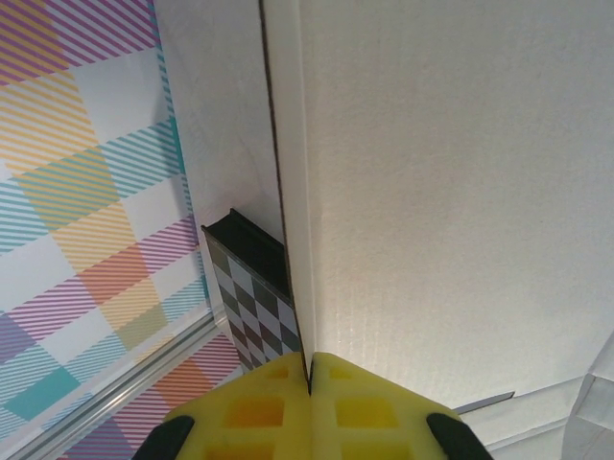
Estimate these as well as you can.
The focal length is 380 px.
1. Can you tell me which is farther away, the held panel at <252, 291> or the surface at <43, 434>?
The surface at <43, 434>
2. Checking: how far is the surface at <144, 49> from my camera right now?
About 38.8cm
3. Distance from the held panel at <252, 291> to the surface at <60, 440>?
About 55.5cm
4. When you look at this photo, can you tell me which of the two, the surface at <128, 167> or the surface at <60, 440>, is positioned farther away from the camera that took it?
The surface at <60, 440>
5. camera to the surface at <87, 135> distance pls
About 40.1cm
6. Check whether the surface at <74, 347> lies at a greater depth than the surface at <106, 155>.
Yes
7. Kindly provide the distance between the surface at <74, 347> and the surface at <43, 434>.
About 21.6cm
8. Straight-line distance, the surface at <144, 49> to the surface at <128, 167>?
About 14.2cm
